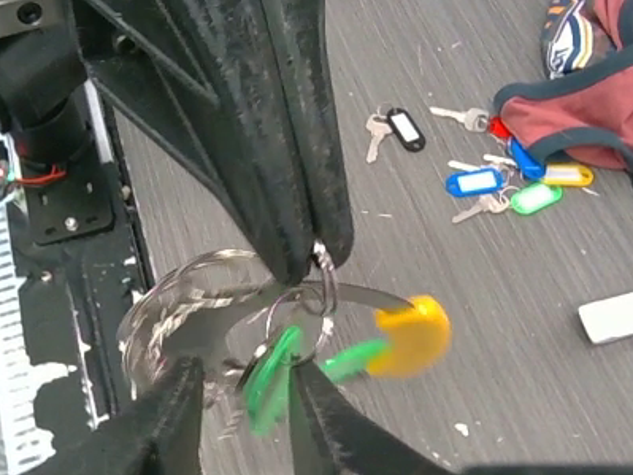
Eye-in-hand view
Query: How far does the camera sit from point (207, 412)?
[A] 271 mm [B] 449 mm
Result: [B]
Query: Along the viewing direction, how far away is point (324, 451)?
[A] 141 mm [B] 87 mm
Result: [B]
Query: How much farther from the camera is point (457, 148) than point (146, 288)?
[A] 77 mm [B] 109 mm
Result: [A]
